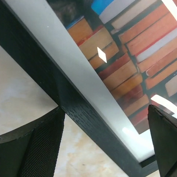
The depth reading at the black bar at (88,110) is sixteen centimetres.
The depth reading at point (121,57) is fourteen centimetres.
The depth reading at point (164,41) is thirteen centimetres.
